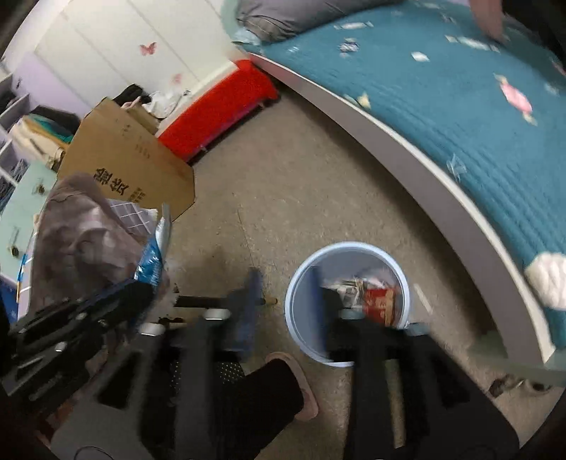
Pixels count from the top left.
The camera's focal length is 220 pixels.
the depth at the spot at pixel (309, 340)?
40.2cm.

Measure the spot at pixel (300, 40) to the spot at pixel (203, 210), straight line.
98.2cm.

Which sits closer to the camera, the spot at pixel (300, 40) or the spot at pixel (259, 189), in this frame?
The spot at pixel (300, 40).

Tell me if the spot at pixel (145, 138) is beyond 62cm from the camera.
Yep.

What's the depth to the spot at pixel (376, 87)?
35.3cm.

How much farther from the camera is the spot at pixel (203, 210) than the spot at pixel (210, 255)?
17.8cm.

